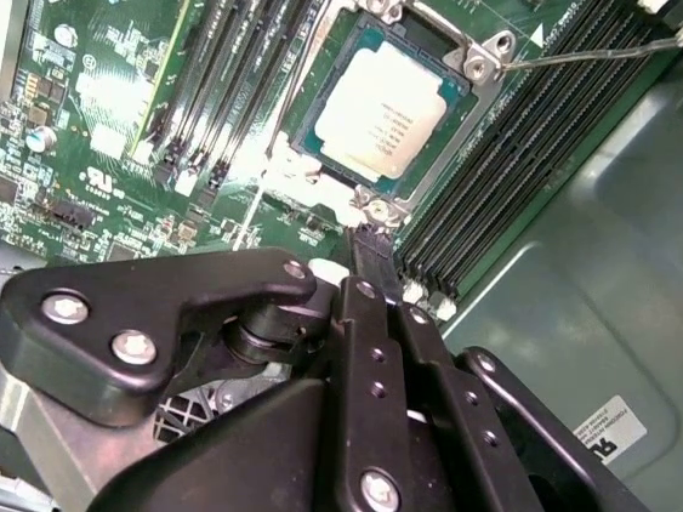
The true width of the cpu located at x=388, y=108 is 0.04 m.
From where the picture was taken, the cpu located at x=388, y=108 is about 0.19 m away.
